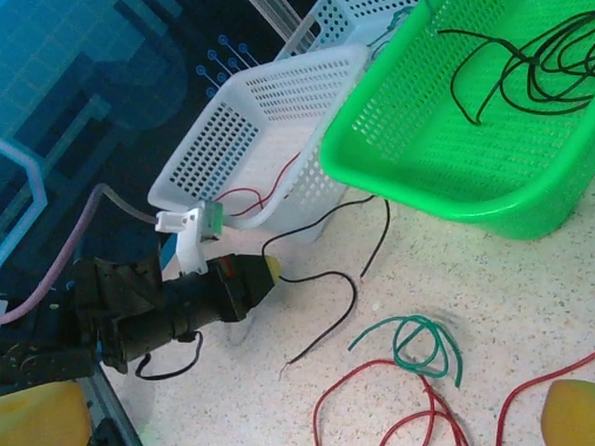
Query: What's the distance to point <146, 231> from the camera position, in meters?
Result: around 0.849 m
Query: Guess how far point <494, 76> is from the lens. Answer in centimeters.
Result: around 50.7 cm
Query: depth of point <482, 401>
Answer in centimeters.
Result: around 33.1 cm
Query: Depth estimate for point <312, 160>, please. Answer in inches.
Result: around 19.6 in
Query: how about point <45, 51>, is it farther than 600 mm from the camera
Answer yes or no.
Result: yes
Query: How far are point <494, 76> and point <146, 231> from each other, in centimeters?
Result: around 62.9 cm
